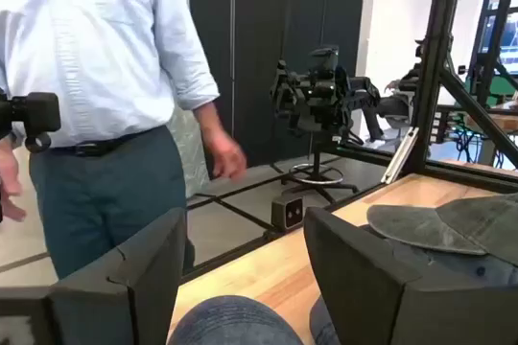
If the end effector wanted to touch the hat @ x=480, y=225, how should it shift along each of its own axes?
Right by 0.242m, then down by 0.098m, then forward by 0.170m.

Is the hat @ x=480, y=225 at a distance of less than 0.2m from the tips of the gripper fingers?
No.

